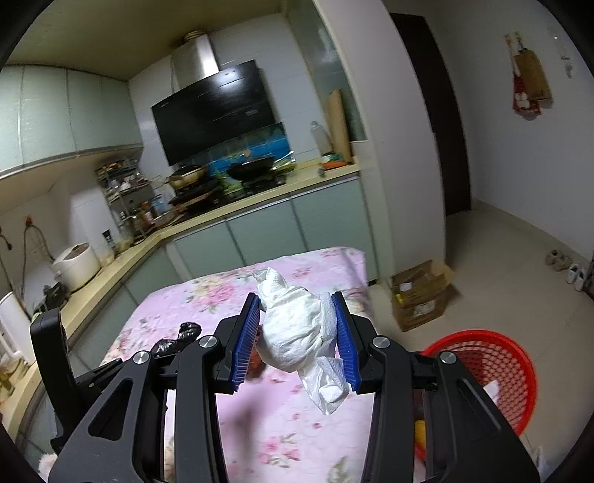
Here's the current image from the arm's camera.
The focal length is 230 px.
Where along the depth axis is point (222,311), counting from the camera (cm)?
Maybe 48 centimetres.
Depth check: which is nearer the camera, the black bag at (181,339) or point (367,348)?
It looks like point (367,348) is nearer.
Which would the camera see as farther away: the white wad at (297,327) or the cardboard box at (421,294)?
The cardboard box.
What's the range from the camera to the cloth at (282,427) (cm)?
About 21 centimetres.
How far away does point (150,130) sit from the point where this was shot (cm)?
Estimated at 139 centimetres.
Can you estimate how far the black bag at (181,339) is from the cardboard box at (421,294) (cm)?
The distance is about 102 centimetres.
